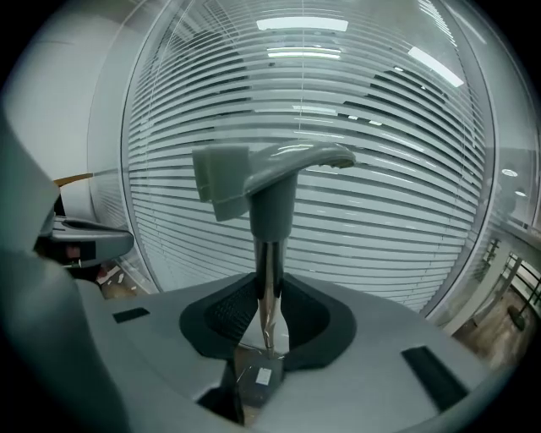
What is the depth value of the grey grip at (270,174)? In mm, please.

~61 millimeters

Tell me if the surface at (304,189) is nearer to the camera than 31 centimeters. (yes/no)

yes

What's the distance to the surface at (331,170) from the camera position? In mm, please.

~167 millimeters

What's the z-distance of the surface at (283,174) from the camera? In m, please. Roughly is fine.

~0.06 meters

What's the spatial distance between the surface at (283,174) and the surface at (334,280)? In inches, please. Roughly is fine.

~10 inches

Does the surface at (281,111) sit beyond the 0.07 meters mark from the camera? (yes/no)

yes

